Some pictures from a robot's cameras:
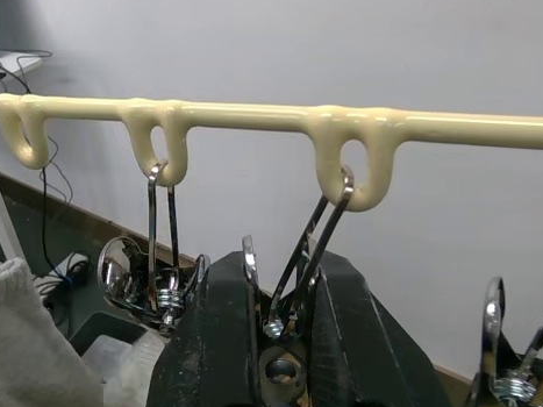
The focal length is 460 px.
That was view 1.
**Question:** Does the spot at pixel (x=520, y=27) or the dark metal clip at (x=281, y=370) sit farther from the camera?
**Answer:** The spot at pixel (x=520, y=27)

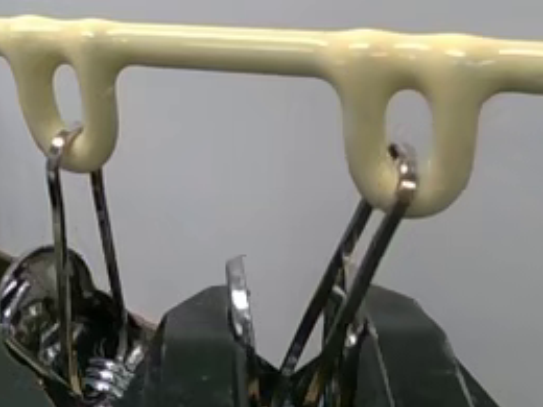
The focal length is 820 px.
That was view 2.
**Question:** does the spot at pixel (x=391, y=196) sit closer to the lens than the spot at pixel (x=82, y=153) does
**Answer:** Yes

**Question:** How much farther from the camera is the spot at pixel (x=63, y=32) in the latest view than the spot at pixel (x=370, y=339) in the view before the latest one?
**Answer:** 23 millimetres

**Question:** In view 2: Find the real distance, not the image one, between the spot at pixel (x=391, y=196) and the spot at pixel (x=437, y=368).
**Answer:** Approximately 17 millimetres

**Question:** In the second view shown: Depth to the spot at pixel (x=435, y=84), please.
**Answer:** Approximately 81 millimetres

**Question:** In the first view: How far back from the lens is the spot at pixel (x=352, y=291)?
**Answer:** Approximately 80 millimetres

